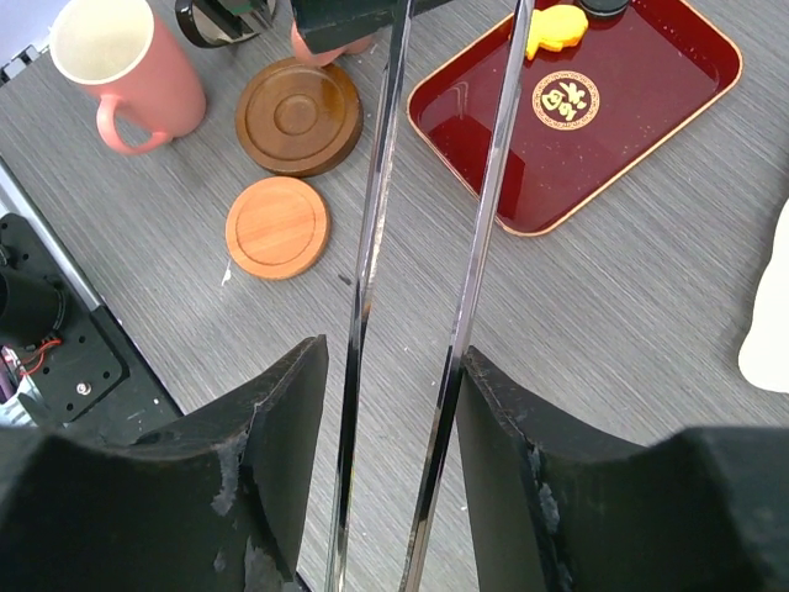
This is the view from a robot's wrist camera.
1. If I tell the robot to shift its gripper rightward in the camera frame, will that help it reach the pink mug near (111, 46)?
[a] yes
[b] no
[b] no
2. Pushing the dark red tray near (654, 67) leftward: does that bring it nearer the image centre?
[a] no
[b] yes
[b] yes
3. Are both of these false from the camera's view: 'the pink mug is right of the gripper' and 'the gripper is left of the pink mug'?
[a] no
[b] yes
[b] yes
